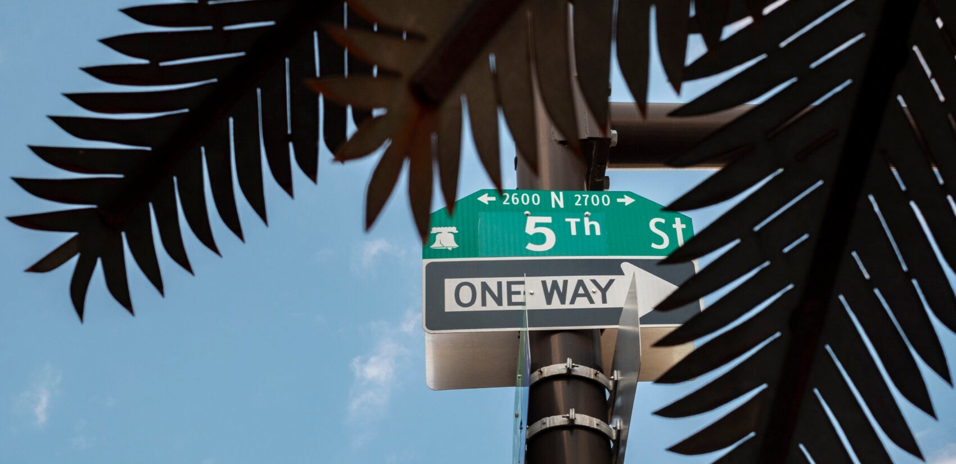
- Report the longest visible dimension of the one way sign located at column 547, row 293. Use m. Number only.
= 0.92
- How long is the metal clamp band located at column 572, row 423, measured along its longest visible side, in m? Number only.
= 0.28
